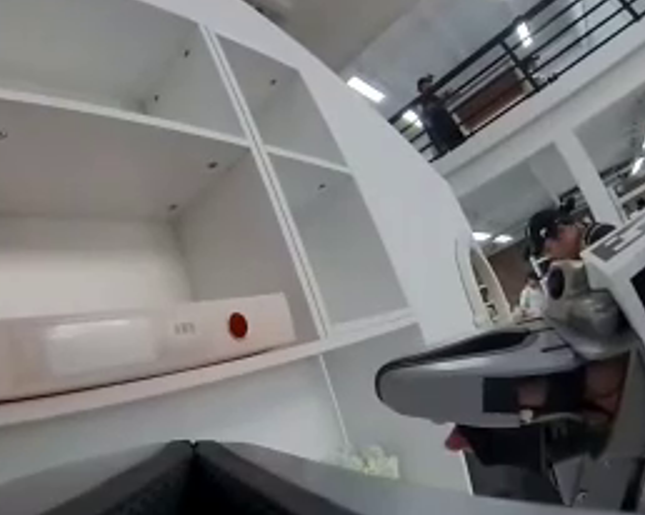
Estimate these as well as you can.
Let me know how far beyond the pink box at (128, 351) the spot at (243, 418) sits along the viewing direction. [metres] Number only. 0.35
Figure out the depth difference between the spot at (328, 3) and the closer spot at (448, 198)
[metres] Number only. 2.12
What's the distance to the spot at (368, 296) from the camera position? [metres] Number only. 0.75
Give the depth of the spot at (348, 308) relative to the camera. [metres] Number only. 0.76
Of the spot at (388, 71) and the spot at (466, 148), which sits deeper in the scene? spot at (388, 71)
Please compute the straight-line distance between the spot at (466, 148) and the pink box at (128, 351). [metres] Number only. 4.44
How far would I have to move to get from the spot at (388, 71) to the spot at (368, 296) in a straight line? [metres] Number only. 5.82
